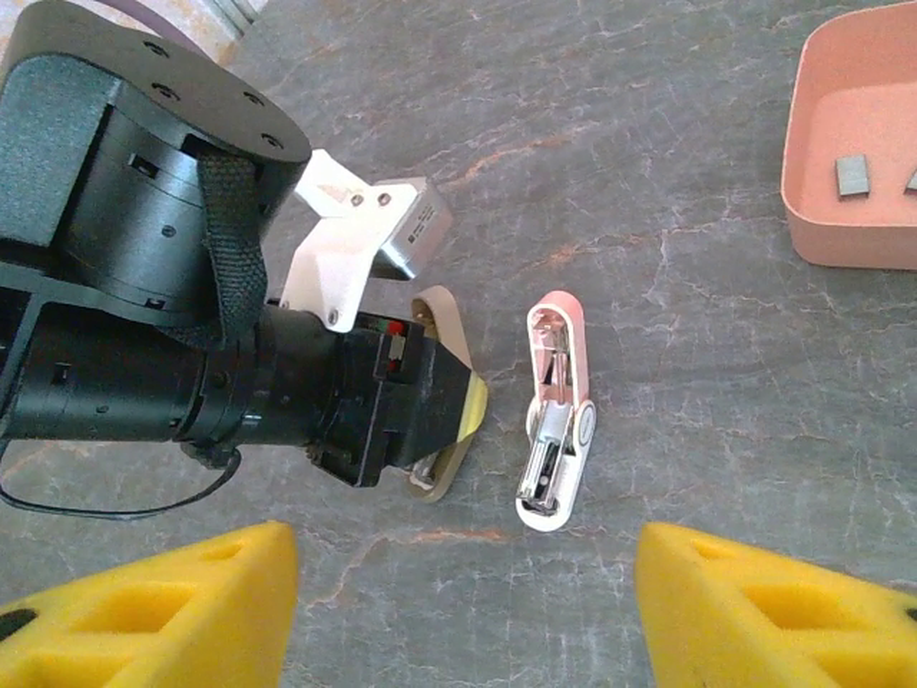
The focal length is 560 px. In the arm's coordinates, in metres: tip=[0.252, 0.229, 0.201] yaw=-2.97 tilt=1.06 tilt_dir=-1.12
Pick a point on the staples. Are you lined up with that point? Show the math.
Staples: pixel (860, 175)
Going straight down, the gripper lands at: (658, 622)
Error right in the picture ≈ 0.134 m
Error up in the picture ≈ 0.195 m
Picture right, in the arm's axes = (cos(yaw), sin(yaw)) = (cos(-2.97), sin(-2.97)) = (-0.985, -0.171)
Picture up, in the arm's axes = (-sin(yaw), cos(yaw)) = (0.171, -0.985)
Move = error right · picture right + error up · picture up = 0.134 · (-0.985, -0.171) + 0.195 · (0.171, -0.985) = (-0.099, -0.215) m
Goal = tip + move = (0.252, 0.229) + (-0.099, -0.215) = (0.153, 0.014) m
Distance to move = √((-0.099)² + (-0.215)²) = 0.237 m
Lined up (within 0.02 m)? 0.237 ≥ 0.02, so no
